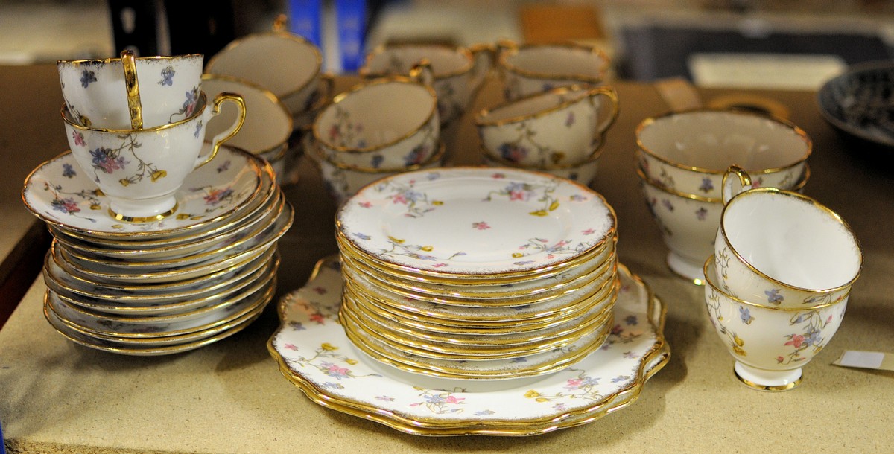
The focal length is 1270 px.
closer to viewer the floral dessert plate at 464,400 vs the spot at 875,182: floral dessert plate at 464,400
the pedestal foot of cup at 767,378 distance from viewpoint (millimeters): 760
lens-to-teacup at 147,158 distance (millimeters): 735
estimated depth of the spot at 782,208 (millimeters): 776
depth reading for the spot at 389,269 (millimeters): 726
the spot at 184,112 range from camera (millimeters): 741
